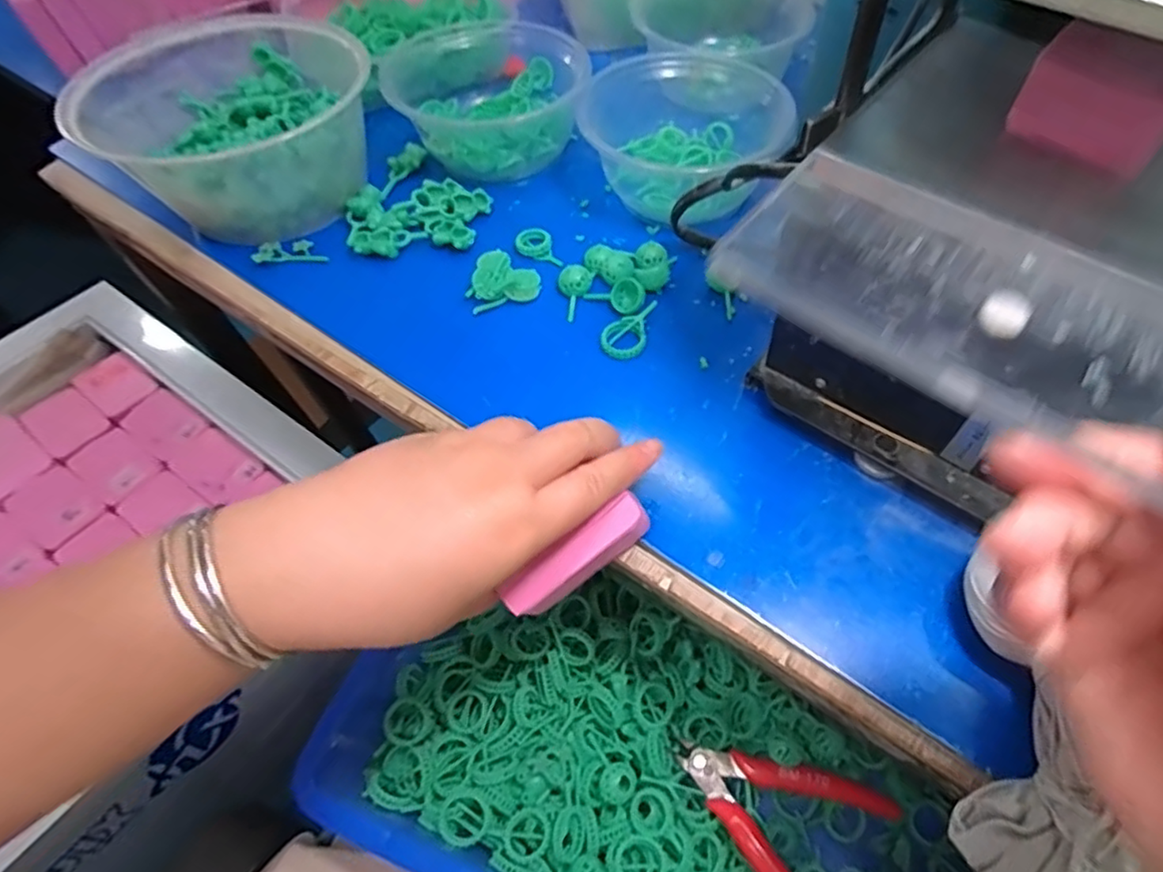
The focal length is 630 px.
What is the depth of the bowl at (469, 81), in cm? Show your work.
Edge pixels: (379, 78), (591, 78)
Real size ≈ 15.4 cm
Size in pixels = 591 − 379 = 212 px
Depth = focal length × real size / size in pixels = 630 × 15.4 / 212 = 45.8 cm
